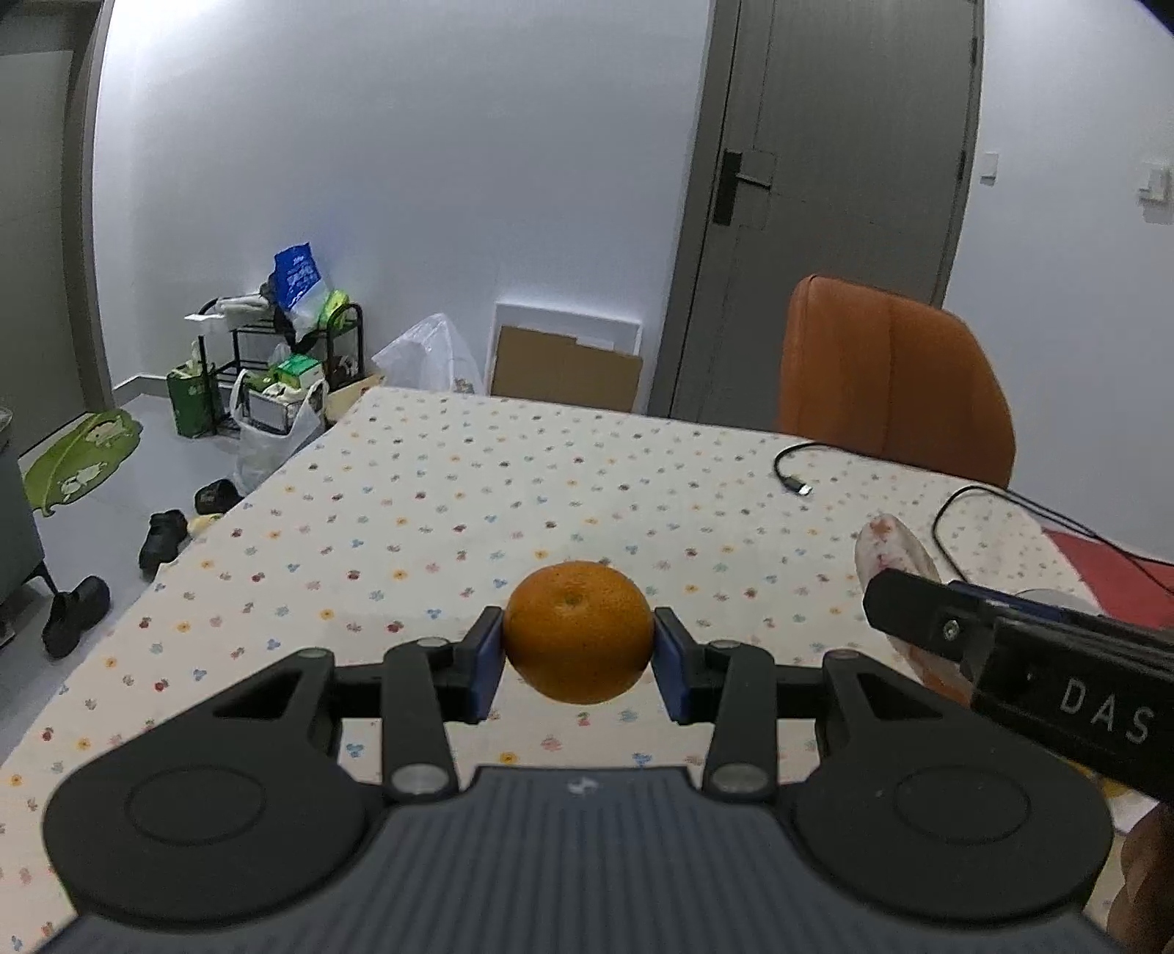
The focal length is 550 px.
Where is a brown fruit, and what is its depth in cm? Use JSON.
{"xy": [577, 630], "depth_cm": 13.1}
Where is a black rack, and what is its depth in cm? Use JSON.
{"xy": [226, 372], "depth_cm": 175.4}
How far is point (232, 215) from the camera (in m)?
1.525
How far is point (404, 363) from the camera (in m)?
1.503
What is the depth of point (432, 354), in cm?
149.7
